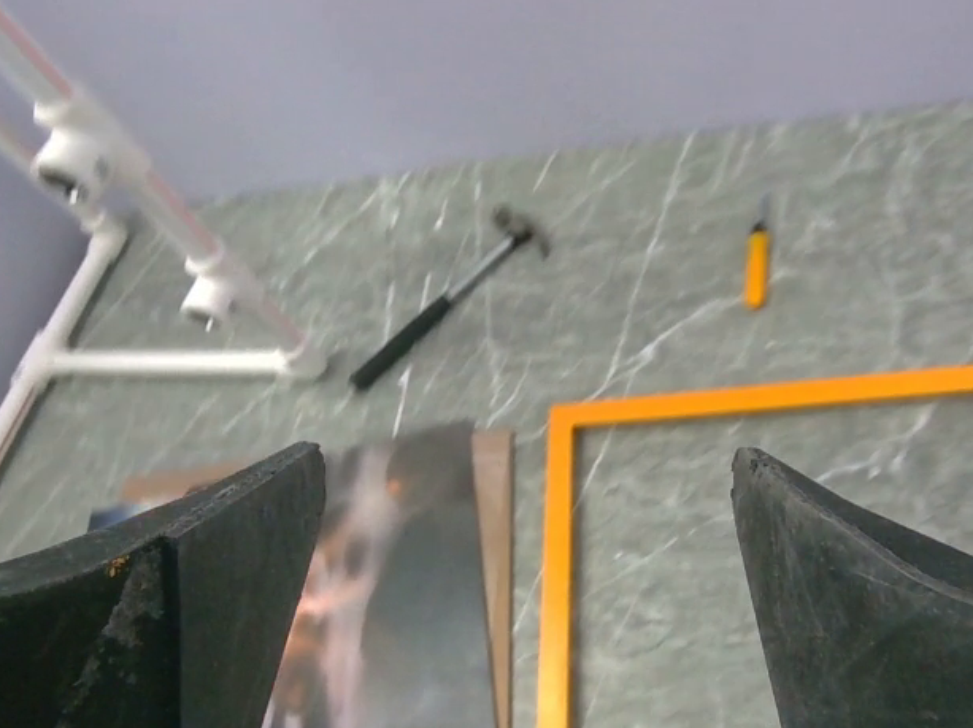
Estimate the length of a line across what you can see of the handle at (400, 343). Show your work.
True size ~ 12.3 cm
Endpoints: (354, 385), (448, 300)
Size in the image = sqrt((448 - 354)**2 + (385 - 300)**2) = 127 px
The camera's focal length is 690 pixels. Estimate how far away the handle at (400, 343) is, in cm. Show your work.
Depth = focal length * true size / size in the image = 690 * 12.3 / 127 = 66.8 cm
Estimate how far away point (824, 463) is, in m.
0.52
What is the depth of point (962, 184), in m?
0.62
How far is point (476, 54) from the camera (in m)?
0.68
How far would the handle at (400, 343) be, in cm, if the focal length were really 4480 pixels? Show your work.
Depth = focal length * true size / size in the image = 4480 * 12.3 / 127 = 433.9 cm
